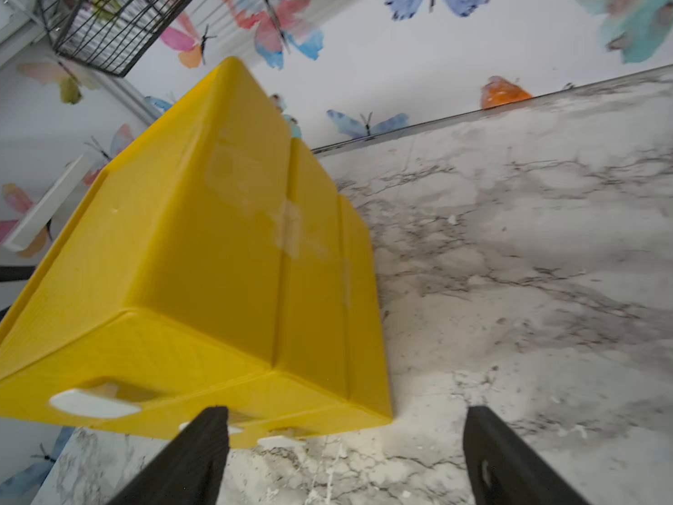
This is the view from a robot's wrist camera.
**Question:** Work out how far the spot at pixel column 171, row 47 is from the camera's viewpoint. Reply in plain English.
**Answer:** The camera is 527 millimetres from the spot at pixel column 171, row 47.

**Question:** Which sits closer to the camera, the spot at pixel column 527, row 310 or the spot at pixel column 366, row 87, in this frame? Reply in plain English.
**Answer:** The spot at pixel column 527, row 310 is closer to the camera.

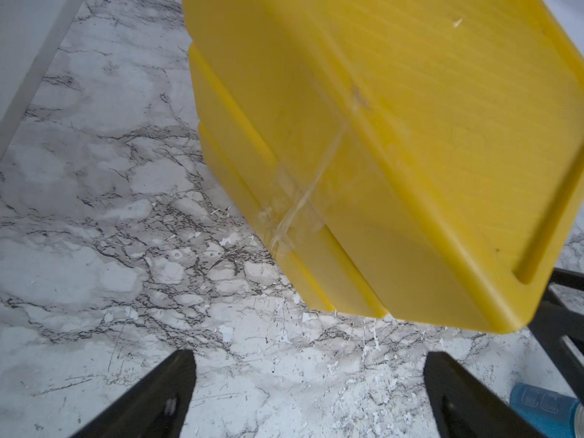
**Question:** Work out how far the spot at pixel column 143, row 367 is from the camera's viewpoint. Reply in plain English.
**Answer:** The camera is 234 millimetres from the spot at pixel column 143, row 367.

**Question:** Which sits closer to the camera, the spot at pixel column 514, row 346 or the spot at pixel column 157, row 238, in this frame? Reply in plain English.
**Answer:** The spot at pixel column 157, row 238 is closer to the camera.

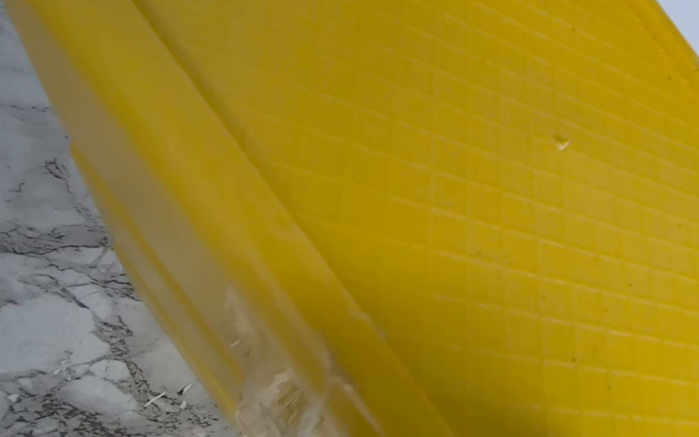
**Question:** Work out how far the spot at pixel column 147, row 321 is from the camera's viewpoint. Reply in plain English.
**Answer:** The camera is 295 millimetres from the spot at pixel column 147, row 321.

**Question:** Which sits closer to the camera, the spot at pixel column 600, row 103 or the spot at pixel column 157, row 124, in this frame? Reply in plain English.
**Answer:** The spot at pixel column 157, row 124 is closer to the camera.

